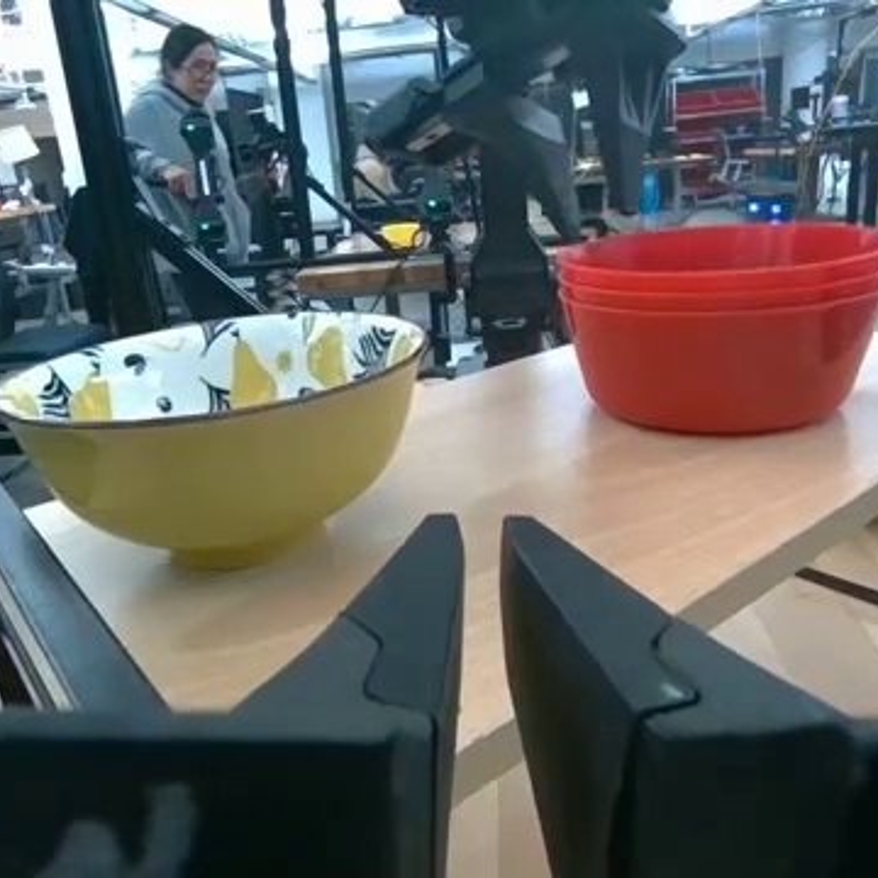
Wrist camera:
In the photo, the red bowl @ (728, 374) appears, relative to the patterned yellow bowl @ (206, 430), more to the right.
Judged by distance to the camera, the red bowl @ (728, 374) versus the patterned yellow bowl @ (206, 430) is farther.
